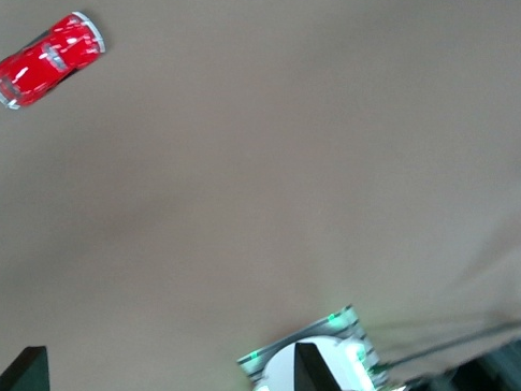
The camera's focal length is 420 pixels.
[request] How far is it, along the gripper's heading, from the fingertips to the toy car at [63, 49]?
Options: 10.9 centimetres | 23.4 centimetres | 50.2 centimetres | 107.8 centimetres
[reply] 23.4 centimetres
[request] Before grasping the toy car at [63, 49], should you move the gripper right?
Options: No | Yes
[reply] No
